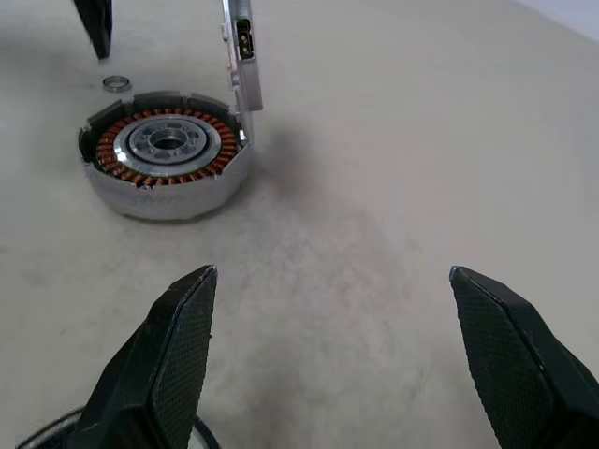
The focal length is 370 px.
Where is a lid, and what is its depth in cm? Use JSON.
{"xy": [238, 27], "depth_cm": 14.2}
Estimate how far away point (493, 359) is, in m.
0.08
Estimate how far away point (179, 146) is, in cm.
20.1
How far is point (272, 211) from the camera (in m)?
0.20
